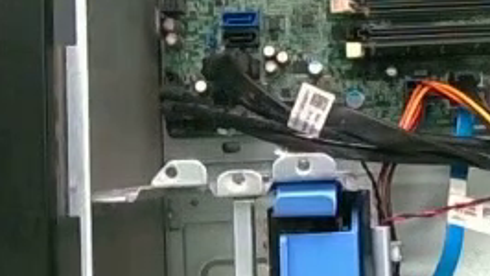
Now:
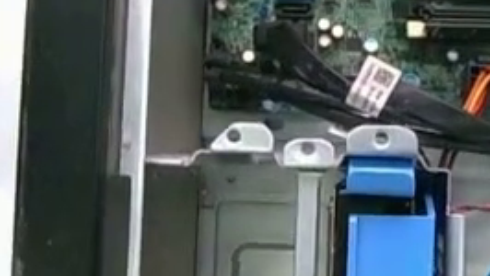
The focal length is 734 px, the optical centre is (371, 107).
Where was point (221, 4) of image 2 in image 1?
[172, 39]
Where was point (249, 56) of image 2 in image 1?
[201, 85]
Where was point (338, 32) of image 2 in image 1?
[282, 57]
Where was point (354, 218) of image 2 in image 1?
[284, 238]
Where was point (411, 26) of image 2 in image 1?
[350, 47]
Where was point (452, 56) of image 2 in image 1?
[391, 72]
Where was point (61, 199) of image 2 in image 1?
[17, 242]
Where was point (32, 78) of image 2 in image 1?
out of view
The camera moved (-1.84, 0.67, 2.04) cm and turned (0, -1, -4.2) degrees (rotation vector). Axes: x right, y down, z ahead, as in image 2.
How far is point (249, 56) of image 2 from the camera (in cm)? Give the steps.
Same point in image 1: (201, 85)
Lens distortion: small
With the camera's turn undone = (201, 85) rotated by (0, 1, 4.2) degrees = (216, 73)
Disparity in x = 216 − 249 = -33 px
Pixels from centre = 216 − 371 = -155 px
Depth = (focal length × move right − pixels from centre × move ahead) ÷ disparity = (734 × (-1.84) − (-155) × 2.04) ÷ (-33) = (-1350.56 − (-316.2)) ÷ (-33) = -1034.36 ÷ (-33) = 31.3 cm
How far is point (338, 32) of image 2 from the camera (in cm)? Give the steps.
Same point in image 1: (282, 57)
Lens distortion: small
With the camera's turn undone = (282, 57) rotated by (0, 1, 4.2) degrees = (299, 51)
Disparity in x = 299 − 338 = -39 px
Pixels from centre = 299 − 371 = -72 px
Depth = (focal length × move right − pixels from centre × move ahead) ÷ disparity = (734 × (-1.84) − (-72) × 2.04) ÷ (-39) = (-1350.56 − (-146.88)) ÷ (-39) = -1203.68 ÷ (-39) = 30.9 cm
